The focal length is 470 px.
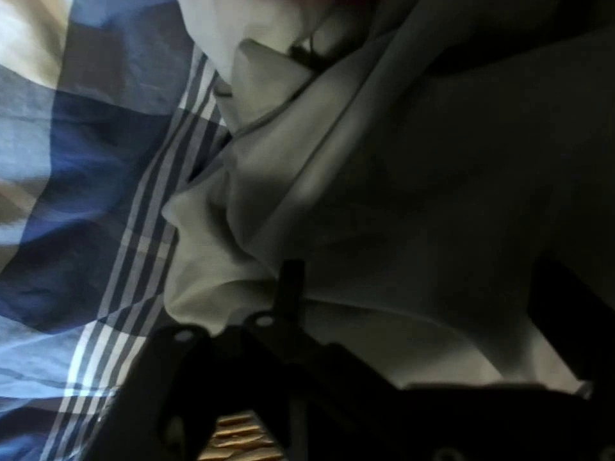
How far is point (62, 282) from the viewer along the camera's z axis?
284 millimetres

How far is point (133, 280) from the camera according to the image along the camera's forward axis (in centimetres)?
28.4

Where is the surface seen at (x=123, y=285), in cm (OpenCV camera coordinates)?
(-10.9, 3.3, 28.5)

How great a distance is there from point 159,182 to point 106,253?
0.190ft

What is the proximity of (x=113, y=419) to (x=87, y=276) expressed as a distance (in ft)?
0.714

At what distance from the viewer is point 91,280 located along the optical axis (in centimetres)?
28.4

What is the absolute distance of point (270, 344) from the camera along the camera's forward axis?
0.108 meters

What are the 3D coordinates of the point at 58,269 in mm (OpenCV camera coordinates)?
(-145, 23, 281)

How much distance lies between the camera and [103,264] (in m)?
0.280

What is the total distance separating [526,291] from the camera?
6.43 inches

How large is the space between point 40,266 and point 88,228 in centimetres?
4.0

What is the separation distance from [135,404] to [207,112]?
18.1 centimetres

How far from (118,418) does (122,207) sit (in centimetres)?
19.7

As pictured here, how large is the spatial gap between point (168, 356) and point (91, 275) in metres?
0.204

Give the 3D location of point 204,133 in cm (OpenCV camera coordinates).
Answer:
(-5.3, -5.0, 24.7)

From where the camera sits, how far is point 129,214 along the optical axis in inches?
10.51

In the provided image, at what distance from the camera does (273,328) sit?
0.115 m

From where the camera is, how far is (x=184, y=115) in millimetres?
245
